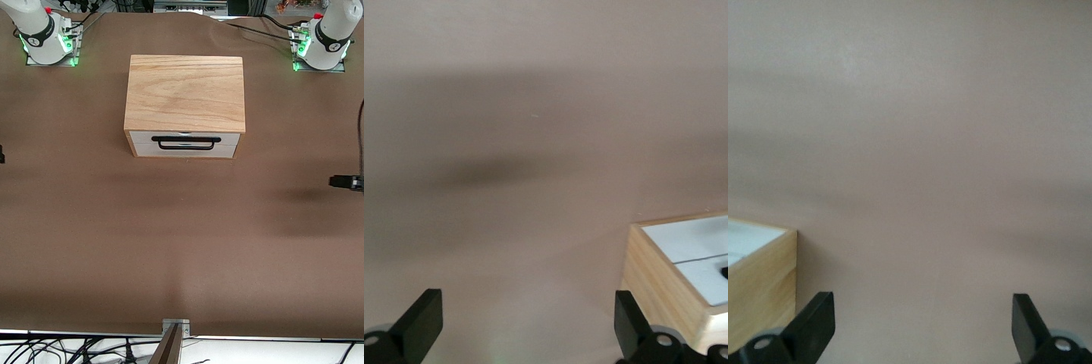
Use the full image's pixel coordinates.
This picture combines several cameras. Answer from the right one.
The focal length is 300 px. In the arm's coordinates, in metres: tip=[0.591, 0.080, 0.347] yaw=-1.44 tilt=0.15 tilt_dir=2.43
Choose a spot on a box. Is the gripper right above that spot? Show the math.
Box: pixel (761, 275)
Where the gripper would land: (961, 181)
Offset right in the image: about -0.306 m
Offset up in the image: about -0.135 m
Image right, in the arm's axes = (cos(yaw), sin(yaw)) = (cos(-1.44), sin(-1.44)) = (0.130, -0.991)
Image up, in the arm's axes = (-sin(yaw), cos(yaw)) = (0.991, 0.130)
Move = offset right * image right + offset up * image up = -0.306 * (0.130, -0.991) + (-0.135) * (0.991, 0.130) = (-0.174, 0.286) m
Goal = tip + move = (0.591, 0.080) + (-0.174, 0.286) = (0.417, 0.366) m
Length of the move = sqrt((-0.174)^2 + 0.286^2) = 0.335 m
Lined up (within 0.02 m)? 0.335 >= 0.02, so no
